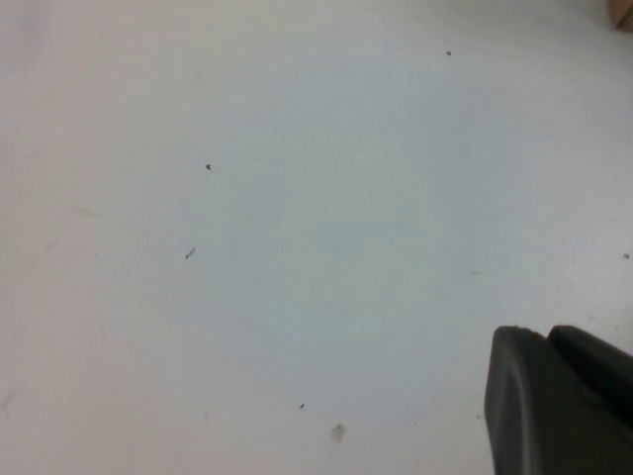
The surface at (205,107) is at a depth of 35 centimetres.
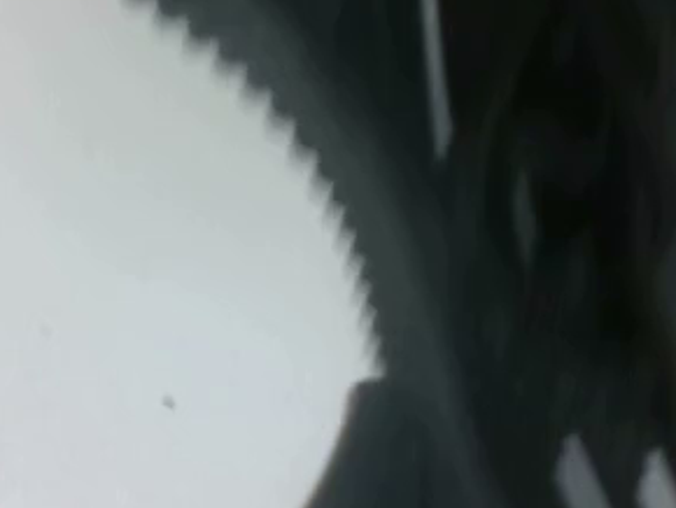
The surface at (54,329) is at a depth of 46 centimetres.
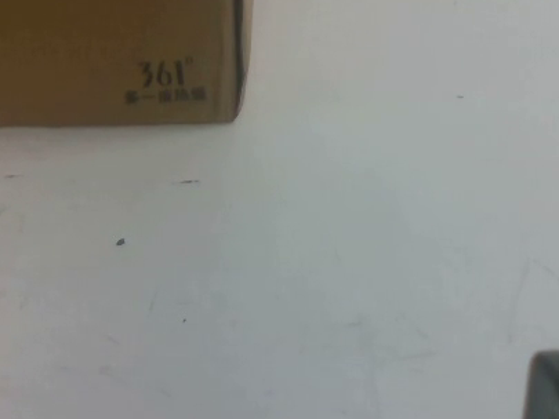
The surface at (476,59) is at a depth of 45 centimetres.
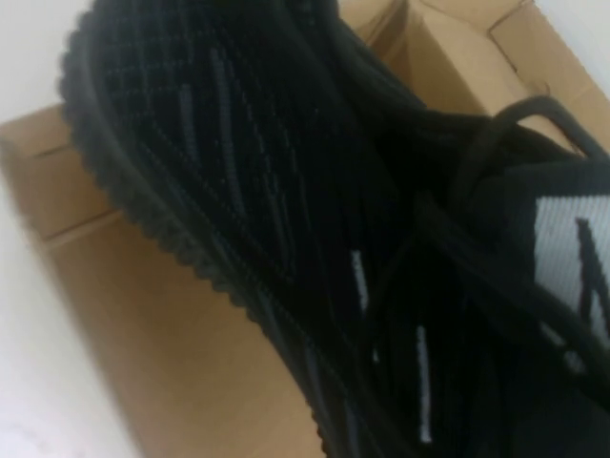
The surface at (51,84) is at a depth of 37 centimetres.
